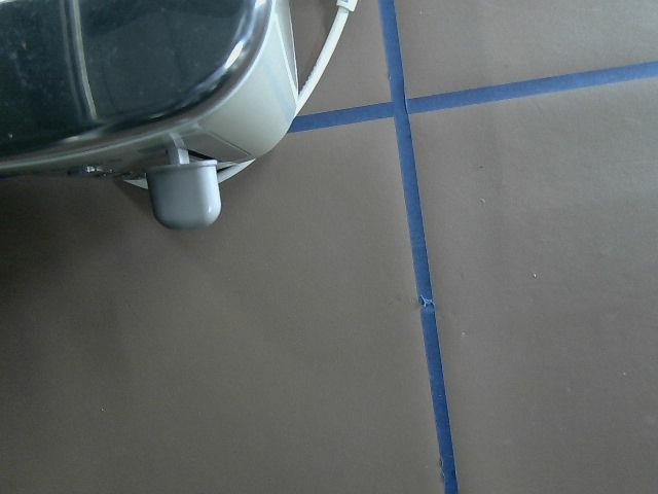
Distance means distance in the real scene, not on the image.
The distance from the point at (470, 74) to the point at (323, 200) is 12.9 cm.
In the real scene, the point at (0, 268) and the point at (41, 422) are separated by 11.4 cm, point to point.
Between the point at (323, 200) and the point at (142, 45), the lens is nearest to the point at (142, 45).
The camera's distance to the point at (41, 422) comes out to 34.2 cm.
Straight-line distance, the point at (142, 45) to the point at (172, 319): 23.2 cm.
The point at (647, 99) sits 32.2 cm from the camera.
